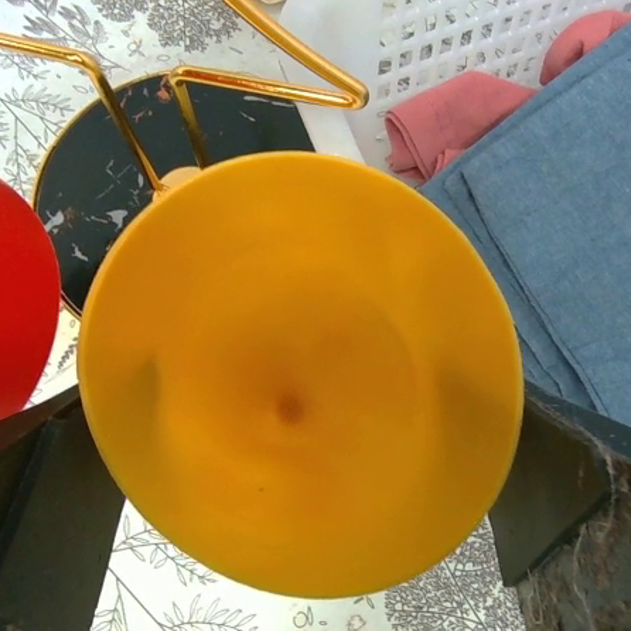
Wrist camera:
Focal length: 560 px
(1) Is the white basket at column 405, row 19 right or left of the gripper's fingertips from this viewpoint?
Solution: right
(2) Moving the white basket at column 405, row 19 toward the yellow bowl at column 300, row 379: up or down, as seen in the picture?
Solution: down
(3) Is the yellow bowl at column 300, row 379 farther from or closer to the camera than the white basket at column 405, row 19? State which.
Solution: closer
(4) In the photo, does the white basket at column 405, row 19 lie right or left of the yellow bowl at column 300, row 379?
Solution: right
